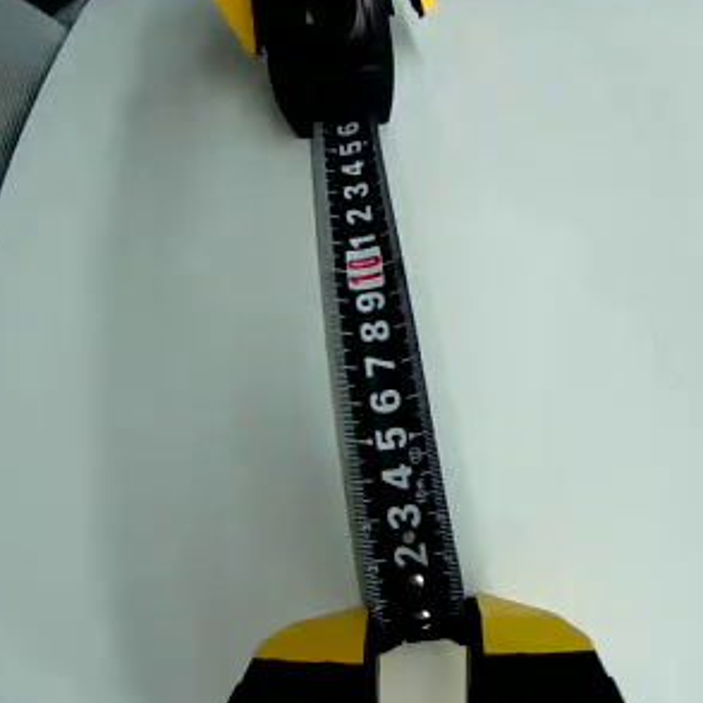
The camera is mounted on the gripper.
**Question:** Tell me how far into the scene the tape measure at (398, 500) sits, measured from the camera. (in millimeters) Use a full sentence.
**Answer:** The estimated depth of the tape measure at (398, 500) from the camera is 122 millimeters.

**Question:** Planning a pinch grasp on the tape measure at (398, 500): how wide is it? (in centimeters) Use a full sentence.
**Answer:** Side to side, the width of the tape measure at (398, 500) is about 2.4 centimeters.

